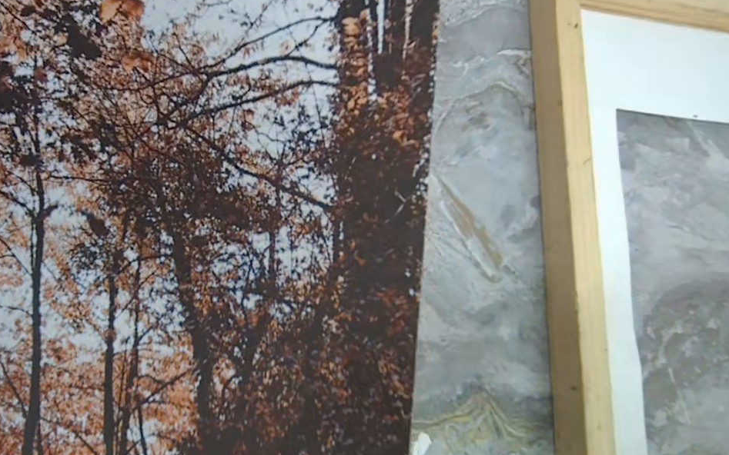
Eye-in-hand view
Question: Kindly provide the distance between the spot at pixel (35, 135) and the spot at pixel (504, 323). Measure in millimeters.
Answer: 218 mm

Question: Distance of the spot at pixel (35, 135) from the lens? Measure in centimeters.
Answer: 19.1 cm

